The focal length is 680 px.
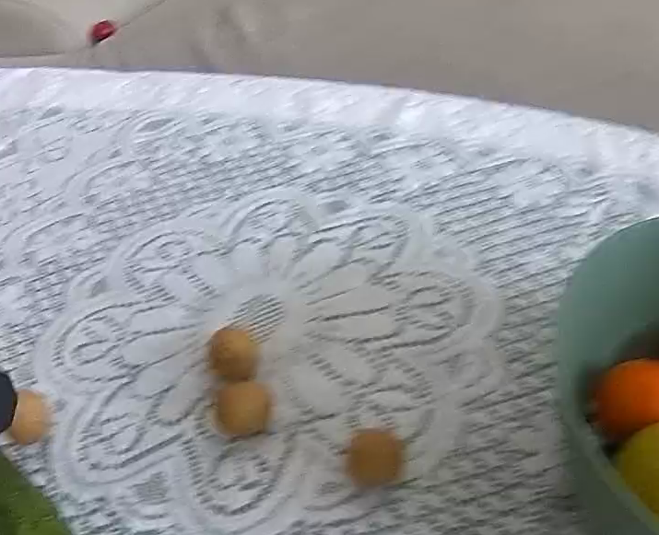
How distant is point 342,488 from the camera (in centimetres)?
28.9

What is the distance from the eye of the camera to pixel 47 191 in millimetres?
514

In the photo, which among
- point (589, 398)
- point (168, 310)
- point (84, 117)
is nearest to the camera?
point (589, 398)

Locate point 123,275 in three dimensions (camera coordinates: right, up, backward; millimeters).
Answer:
(-127, -2, -417)

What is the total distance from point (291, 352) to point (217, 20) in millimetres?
535

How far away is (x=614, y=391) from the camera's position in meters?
0.273

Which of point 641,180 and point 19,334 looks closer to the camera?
point 19,334

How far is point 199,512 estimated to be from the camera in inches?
11.28

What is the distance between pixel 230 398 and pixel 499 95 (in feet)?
1.289

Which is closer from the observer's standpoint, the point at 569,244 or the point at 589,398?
the point at 589,398

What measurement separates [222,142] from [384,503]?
1.104 ft

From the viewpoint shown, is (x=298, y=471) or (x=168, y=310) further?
(x=168, y=310)

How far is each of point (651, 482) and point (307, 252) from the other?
0.810 ft

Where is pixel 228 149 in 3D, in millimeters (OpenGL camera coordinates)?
(-77, 91, -522)

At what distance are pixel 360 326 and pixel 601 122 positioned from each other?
0.297 m

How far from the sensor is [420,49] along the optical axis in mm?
647

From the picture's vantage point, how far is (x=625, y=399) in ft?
0.878

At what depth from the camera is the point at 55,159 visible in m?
0.553

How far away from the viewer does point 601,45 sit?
25.69 inches

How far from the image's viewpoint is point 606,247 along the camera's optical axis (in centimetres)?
27.5

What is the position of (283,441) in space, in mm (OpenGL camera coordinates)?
(-22, -80, -311)

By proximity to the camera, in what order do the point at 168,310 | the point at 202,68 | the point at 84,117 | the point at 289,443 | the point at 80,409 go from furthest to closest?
the point at 202,68 → the point at 84,117 → the point at 168,310 → the point at 80,409 → the point at 289,443

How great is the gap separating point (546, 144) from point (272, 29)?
1.151 ft
